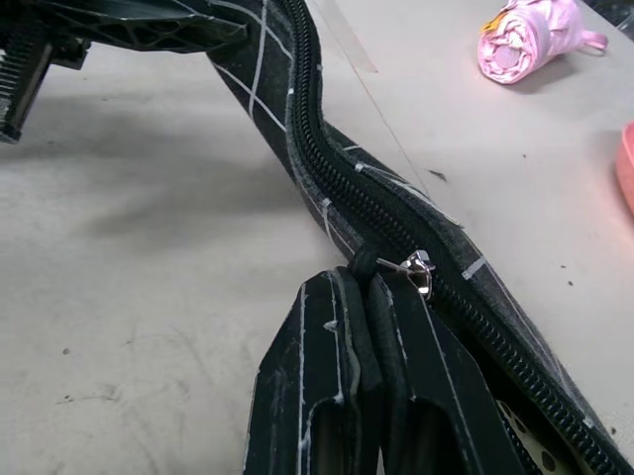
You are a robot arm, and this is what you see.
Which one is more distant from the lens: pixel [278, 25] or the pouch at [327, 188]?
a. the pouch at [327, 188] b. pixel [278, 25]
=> b. pixel [278, 25]
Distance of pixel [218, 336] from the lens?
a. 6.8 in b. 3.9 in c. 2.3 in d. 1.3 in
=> a. 6.8 in
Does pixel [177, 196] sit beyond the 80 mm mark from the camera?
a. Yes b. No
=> a. Yes
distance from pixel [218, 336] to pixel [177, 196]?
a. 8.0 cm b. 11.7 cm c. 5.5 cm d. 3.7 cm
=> a. 8.0 cm
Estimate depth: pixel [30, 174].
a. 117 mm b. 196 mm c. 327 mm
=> b. 196 mm
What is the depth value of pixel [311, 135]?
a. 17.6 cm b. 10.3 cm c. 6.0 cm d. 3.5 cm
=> b. 10.3 cm
